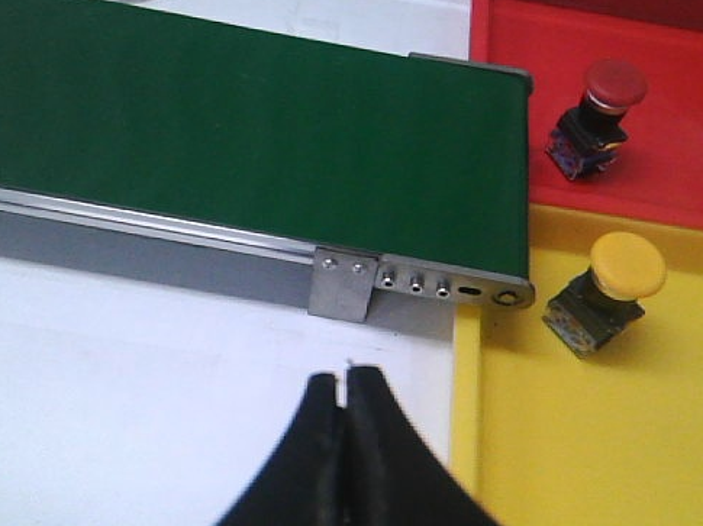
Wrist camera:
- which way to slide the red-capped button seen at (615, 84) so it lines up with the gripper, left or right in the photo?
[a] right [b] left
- b
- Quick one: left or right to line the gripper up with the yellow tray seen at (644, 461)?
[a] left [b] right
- b
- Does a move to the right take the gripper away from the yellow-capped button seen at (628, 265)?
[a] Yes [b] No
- b
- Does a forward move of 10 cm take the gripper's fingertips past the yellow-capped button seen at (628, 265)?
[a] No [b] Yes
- a
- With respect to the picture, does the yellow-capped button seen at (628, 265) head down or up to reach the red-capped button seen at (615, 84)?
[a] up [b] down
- a
